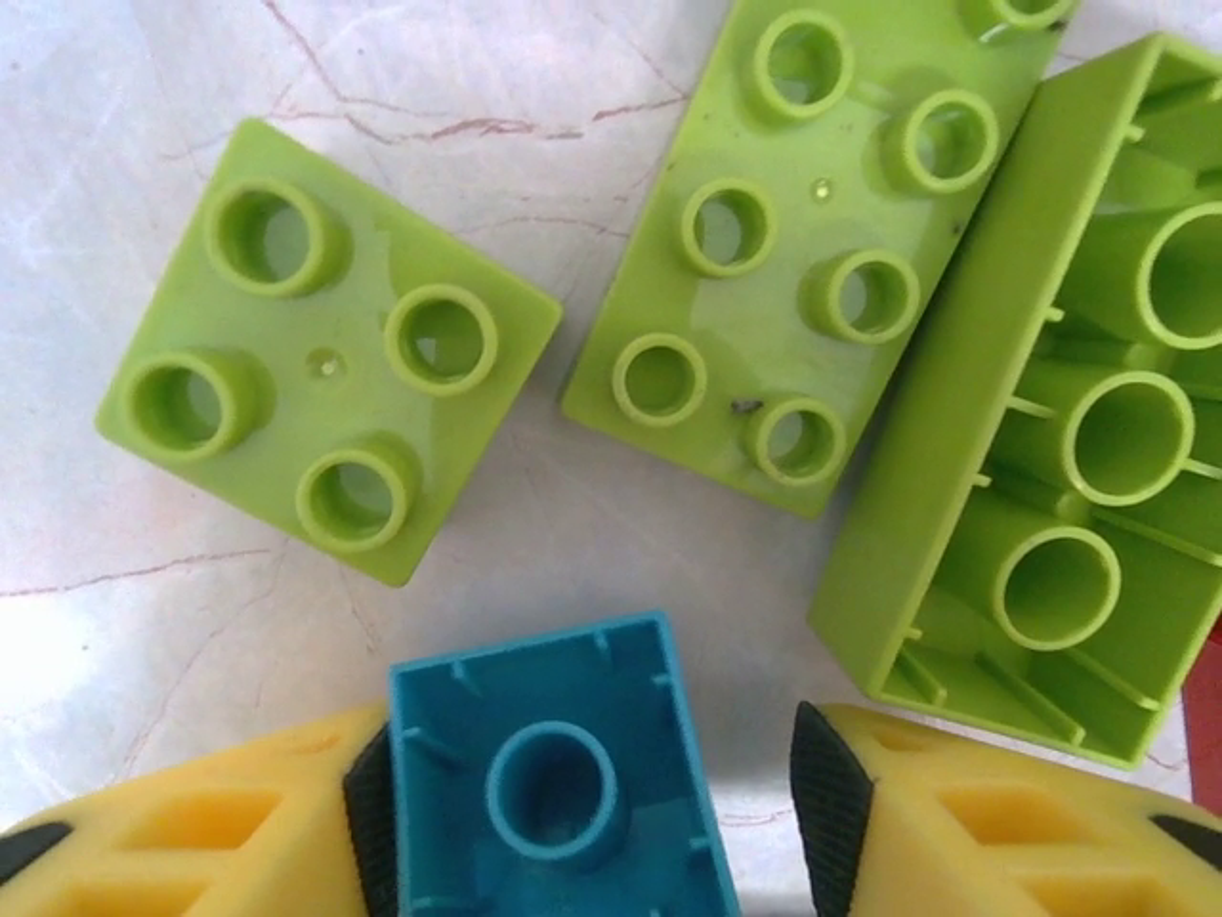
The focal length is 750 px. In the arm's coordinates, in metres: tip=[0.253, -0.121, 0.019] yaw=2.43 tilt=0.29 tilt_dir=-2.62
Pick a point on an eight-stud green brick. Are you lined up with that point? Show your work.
Eight-stud green brick: at (821, 249)
Where the gripper would land: (606, 744)
Error right in the picture ≈ 0.022 m
Error up in the picture ≈ 0.059 m
Picture right, in the arm's axes = (cos(yaw), sin(yaw)) = (cos(2.43), sin(2.43)) = (-0.757, 0.653)
Picture up, in the arm's axes = (-sin(yaw), cos(yaw)) = (-0.653, -0.757)
Move = error right * picture right + error up * picture up = 0.022 * (-0.757, 0.653) + 0.059 * (-0.653, -0.757) = (-0.055, -0.030) m
Goal = tip + move = (0.253, -0.121) + (-0.055, -0.030) = (0.198, -0.151) m
Length of the move = sqrt((-0.055)^2 + (-0.030)^2) = 0.063 m
Lined up (within 0.02 m)? 0.063 >= 0.02, so no
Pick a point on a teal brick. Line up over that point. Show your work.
Teal brick: at (554, 784)
Where the gripper would land: (606, 744)
Error right in the picture ≈ -0.007 m
Error up in the picture ≈ -0.002 m
Picture right, in the arm's axes = (cos(yaw), sin(yaw)) = (cos(2.43), sin(2.43)) = (-0.757, 0.653)
Picture up, in the arm's axes = (-sin(yaw), cos(yaw)) = (-0.653, -0.757)
Move = error right * picture right + error up * picture up = -0.007 * (-0.757, 0.653) + (-0.002) * (-0.653, -0.757) = (0.007, -0.003) m
Goal = tip + move = (0.253, -0.121) + (0.007, -0.003) = (0.260, -0.124) m
Length of the move = sqrt(0.007^2 + (-0.003)^2) = 0.008 m
Lined up to begin with (within 0.02 m)? 0.008 < 0.02, so yes
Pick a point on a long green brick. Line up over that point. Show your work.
Long green brick: at (1070, 459)
Where the gripper would land: (606, 744)
Error right in the picture ≈ 0.043 m
Error up in the picture ≈ 0.039 m
Picture right, in the arm's axes = (cos(yaw), sin(yaw)) = (cos(2.43), sin(2.43)) = (-0.757, 0.653)
Picture up, in the arm's axes = (-sin(yaw), cos(yaw)) = (-0.653, -0.757)
Move = error right * picture right + error up * picture up = 0.043 * (-0.757, 0.653) + 0.039 * (-0.653, -0.757) = (-0.058, -0.001) m
Goal = tip + move = (0.253, -0.121) + (-0.058, -0.001) = (0.195, -0.122) m
Length of the move = sqrt((-0.058)^2 + (-0.001)^2) = 0.058 m
Lined up to begin with (within 0.02 m)? 0.058 >= 0.02, so no
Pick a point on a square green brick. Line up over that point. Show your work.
Square green brick: at (325, 373)
Where the gripper would land: (606, 744)
Error right in the picture ≈ -0.026 m
Error up in the picture ≈ 0.047 m
Picture right, in the arm's axes = (cos(yaw), sin(yaw)) = (cos(2.43), sin(2.43)) = (-0.757, 0.653)
Picture up, in the arm's axes = (-sin(yaw), cos(yaw)) = (-0.653, -0.757)
Move = error right * picture right + error up * picture up = -0.026 * (-0.757, 0.653) + 0.047 * (-0.653, -0.757) = (-0.011, -0.053) m
Goal = tip + move = (0.253, -0.121) + (-0.011, -0.053) = (0.242, -0.174) m
Length of the move = sqrt((-0.011)^2 + (-0.053)^2) = 0.054 m
Lined up to begin with (within 0.02 m)? 0.054 >= 0.02, so no
